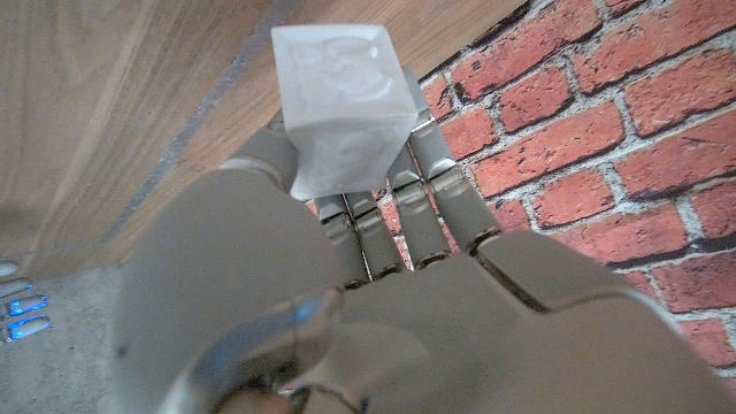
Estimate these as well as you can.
Tell me the distance from the camera to the spot at pixel (98, 253). Answer in inches. Answer: 22
So how far away from us is the spot at pixel (643, 81) in this picture? Answer in inches. Answer: 12
Work out how far the spot at pixel (78, 317) is from the camera's viewpoint. Answer in inches. Answer: 23
Checking: how far is the spot at pixel (657, 197) from my camera right now? Answer in inches. Answer: 12
Given 20 inches, is the spot at pixel (142, 115) nearer the camera than that? Answer yes or no. Answer: Yes
What depth would a depth sensor at the camera report for the spot at pixel (144, 133)? Answer in inches. Answer: 11
What distance is the spot at pixel (455, 97) from the camera at? Answer in inches. Answer: 16
